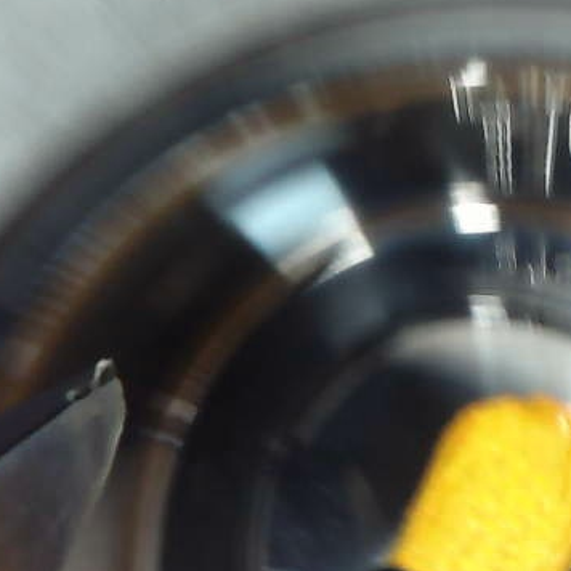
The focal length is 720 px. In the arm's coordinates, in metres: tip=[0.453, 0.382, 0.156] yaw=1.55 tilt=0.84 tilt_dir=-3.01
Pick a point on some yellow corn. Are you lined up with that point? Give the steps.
Yellow corn: at (510, 510)
Spot straight below the gripper: (437, 484)
Offset right in the picture ≈ 0.023 m
Offset up in the picture ≈ -0.018 m
Picture right, in the arm's axes = (cos(yaw), sin(yaw)) = (cos(1.55), sin(1.55)) = (0.021, 1.000)
Picture up, in the arm's axes = (-sin(yaw), cos(yaw)) = (-1.000, 0.021)
Move = offset right × picture right + offset up × picture up = 0.023 × (0.021, 1.000) + (-0.018) × (-1.000, 0.021) = (0.018, 0.023) m
Goal = tip + move = (0.453, 0.382) + (0.018, 0.023) = (0.471, 0.405) m
Length of the move = √(0.018² + 0.023²) = 0.029 m
Lined up (within 0.02 m)? 0.029 ≥ 0.02, so no
